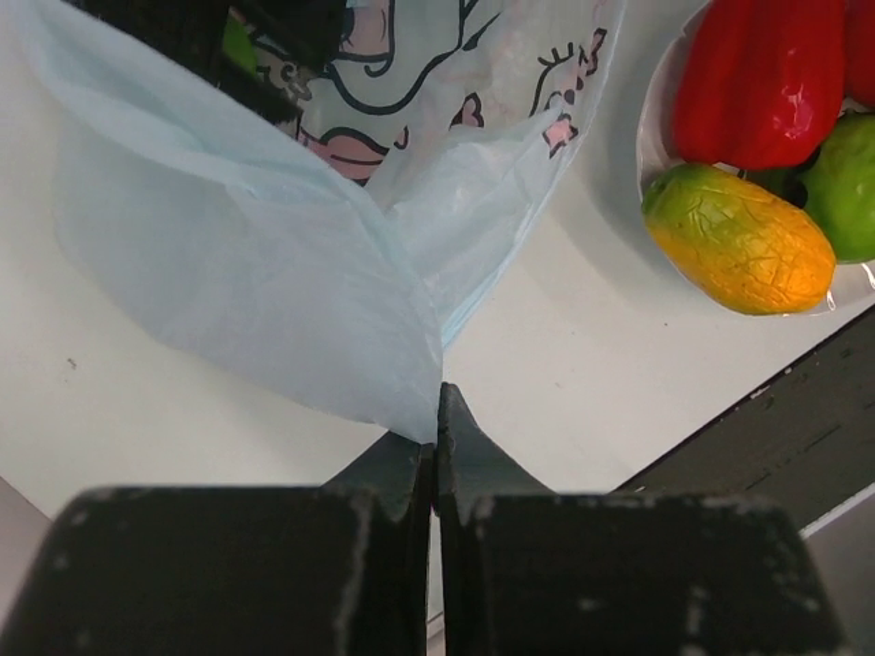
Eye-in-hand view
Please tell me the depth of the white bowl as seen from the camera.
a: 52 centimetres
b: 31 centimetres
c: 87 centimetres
b
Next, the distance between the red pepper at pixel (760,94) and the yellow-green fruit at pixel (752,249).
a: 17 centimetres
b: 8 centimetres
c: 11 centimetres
b
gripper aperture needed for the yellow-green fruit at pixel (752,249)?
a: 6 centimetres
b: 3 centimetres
a
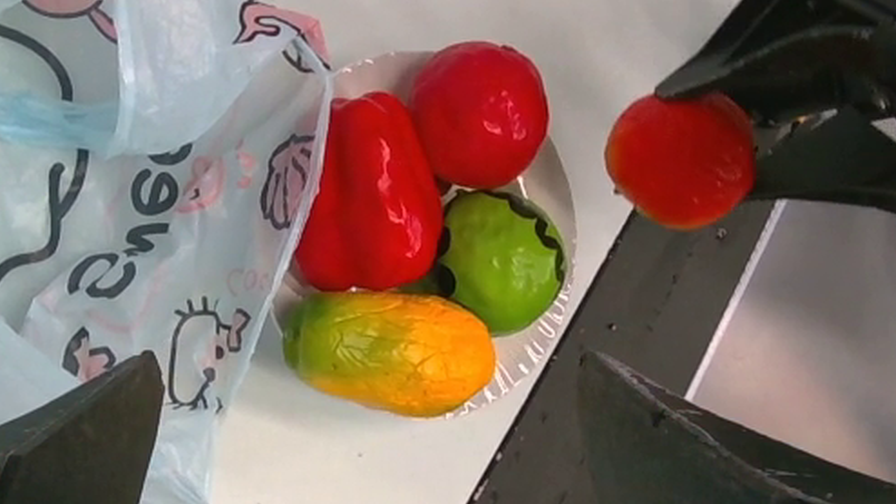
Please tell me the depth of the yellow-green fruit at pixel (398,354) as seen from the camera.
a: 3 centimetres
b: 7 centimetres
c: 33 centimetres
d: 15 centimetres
c
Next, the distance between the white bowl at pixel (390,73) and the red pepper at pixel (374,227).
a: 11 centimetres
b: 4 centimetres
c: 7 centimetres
a
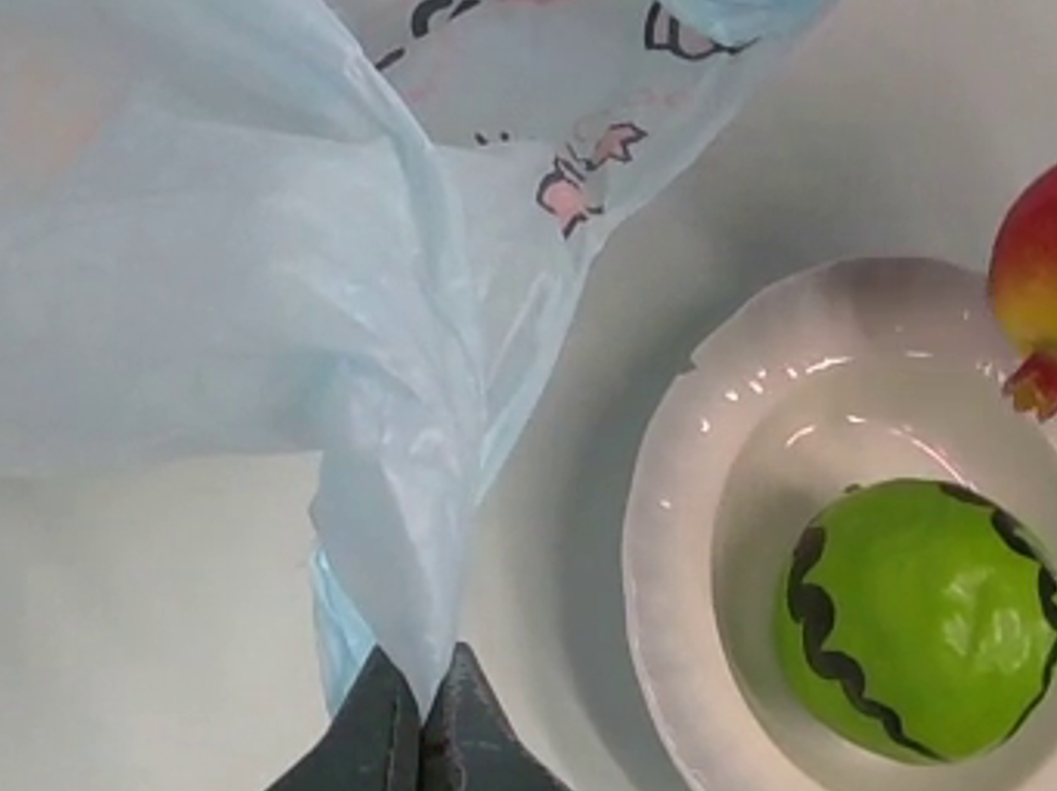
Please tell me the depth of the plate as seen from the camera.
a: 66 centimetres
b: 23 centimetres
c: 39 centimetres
c
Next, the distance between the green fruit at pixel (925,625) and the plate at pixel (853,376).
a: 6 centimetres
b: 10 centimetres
b
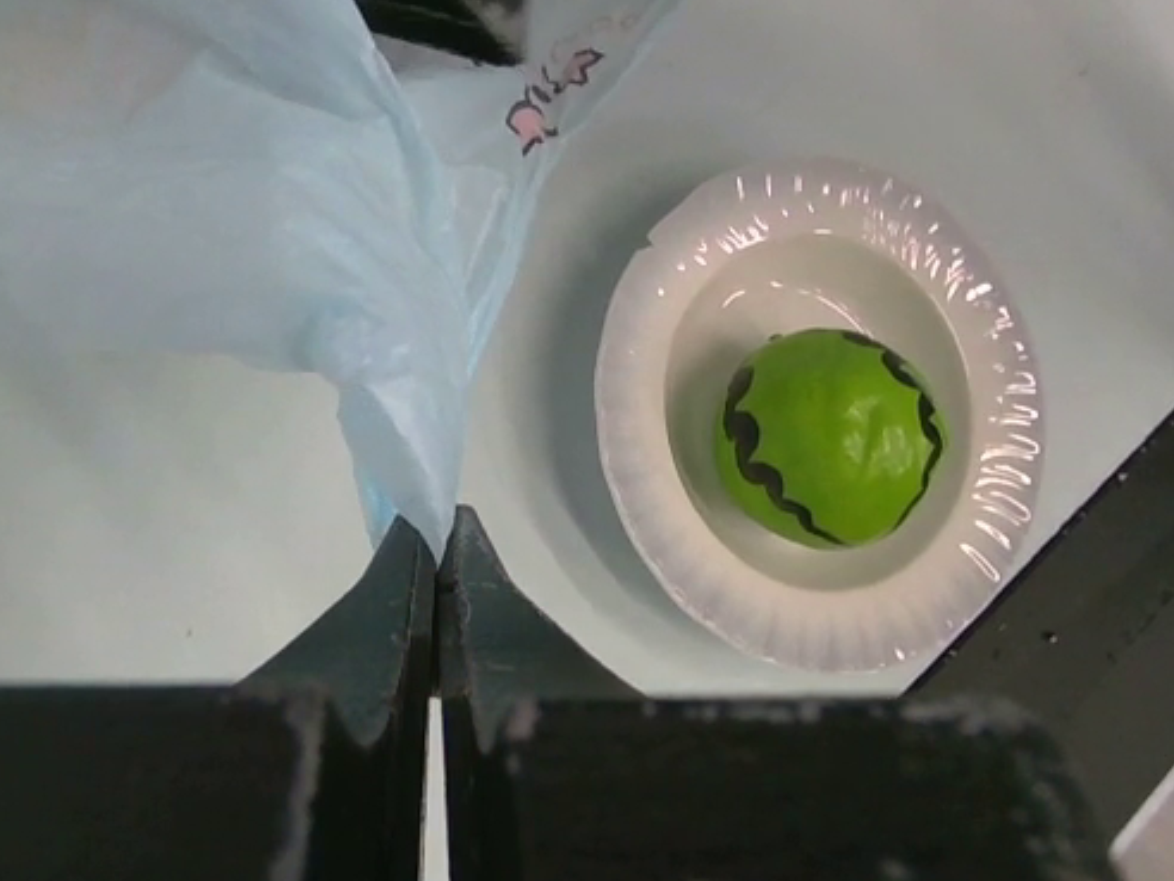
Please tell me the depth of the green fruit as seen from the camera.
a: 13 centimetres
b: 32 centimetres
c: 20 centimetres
b
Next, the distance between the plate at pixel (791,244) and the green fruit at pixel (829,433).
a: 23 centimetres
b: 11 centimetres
b
